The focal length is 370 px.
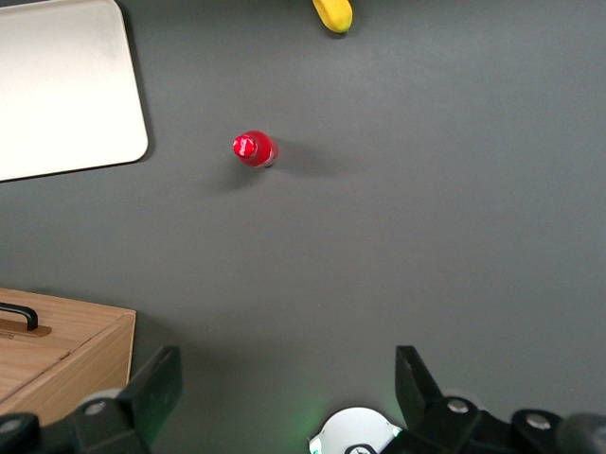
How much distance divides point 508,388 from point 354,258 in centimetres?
39.5

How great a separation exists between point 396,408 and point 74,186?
0.734 meters

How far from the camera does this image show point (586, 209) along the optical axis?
25.14 inches

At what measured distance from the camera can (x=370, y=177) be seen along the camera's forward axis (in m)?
0.640

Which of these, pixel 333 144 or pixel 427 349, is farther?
pixel 427 349

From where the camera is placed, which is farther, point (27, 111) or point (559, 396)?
point (559, 396)

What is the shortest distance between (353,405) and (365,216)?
14.77 inches

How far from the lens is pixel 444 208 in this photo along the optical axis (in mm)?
643

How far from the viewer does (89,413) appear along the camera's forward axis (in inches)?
3.72

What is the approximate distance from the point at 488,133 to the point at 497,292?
0.942ft

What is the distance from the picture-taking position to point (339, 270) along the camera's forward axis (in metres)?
0.672

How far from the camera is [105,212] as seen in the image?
65.5 centimetres

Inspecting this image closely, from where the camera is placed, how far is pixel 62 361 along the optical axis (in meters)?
0.504

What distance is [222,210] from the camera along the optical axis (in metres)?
0.658

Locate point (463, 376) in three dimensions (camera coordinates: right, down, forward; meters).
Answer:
(0.300, 0.288, 0.696)

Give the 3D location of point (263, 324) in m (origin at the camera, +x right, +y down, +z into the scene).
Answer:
(-0.082, 0.185, 0.691)

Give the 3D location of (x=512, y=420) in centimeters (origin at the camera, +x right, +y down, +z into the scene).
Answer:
(5.4, 5.1, 9.5)

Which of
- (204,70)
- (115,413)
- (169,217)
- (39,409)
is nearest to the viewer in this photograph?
(115,413)

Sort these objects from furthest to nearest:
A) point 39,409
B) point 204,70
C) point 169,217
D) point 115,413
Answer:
1. point 169,217
2. point 204,70
3. point 39,409
4. point 115,413

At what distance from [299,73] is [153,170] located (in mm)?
306

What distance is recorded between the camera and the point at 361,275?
2.201 ft

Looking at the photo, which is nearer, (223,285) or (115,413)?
(115,413)

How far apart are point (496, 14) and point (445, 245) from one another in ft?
1.279
